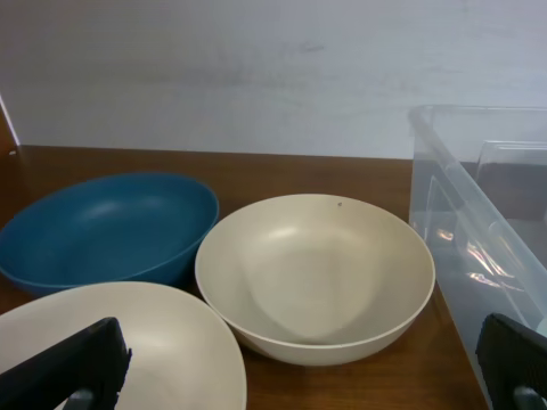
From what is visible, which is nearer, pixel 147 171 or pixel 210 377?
pixel 210 377

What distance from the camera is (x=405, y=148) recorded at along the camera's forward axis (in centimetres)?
60.0

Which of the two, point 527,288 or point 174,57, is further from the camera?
point 174,57

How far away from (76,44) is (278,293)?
51.5 cm

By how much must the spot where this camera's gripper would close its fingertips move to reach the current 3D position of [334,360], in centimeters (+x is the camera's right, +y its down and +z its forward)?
(3.4, 7.3, 15.5)

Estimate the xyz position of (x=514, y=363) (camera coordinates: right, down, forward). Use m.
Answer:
(0.053, 0.035, 0.076)

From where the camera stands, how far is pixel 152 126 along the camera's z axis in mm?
647

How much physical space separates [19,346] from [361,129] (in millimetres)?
507

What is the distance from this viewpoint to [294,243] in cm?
40.4

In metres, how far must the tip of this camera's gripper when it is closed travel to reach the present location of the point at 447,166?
0.21

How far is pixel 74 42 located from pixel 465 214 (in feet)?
2.03

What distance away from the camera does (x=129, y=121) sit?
649 millimetres

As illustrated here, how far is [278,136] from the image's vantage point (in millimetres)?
623

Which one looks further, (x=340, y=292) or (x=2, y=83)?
(x=2, y=83)

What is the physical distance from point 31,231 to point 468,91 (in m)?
0.60

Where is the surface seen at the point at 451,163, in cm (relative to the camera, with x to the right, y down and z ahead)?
(12.7, -3.0, 25.2)

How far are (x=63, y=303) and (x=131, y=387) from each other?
0.264 ft

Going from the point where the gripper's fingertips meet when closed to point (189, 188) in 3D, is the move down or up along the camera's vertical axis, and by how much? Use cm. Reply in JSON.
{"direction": "up", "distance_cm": 5.3}

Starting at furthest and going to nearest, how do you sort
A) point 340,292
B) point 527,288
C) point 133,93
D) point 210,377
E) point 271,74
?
1. point 133,93
2. point 271,74
3. point 340,292
4. point 210,377
5. point 527,288

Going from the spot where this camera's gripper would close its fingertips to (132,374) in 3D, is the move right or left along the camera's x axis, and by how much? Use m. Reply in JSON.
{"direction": "left", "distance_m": 0.109}

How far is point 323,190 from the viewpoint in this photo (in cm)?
52.1

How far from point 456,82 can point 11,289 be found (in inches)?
24.05

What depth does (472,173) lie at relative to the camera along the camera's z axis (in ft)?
1.36

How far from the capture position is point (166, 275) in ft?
1.08

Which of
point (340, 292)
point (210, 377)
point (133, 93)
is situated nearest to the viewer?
point (210, 377)

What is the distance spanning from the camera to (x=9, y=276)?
31.3 cm

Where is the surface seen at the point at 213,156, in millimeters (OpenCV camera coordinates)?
(-99, -82, 636)
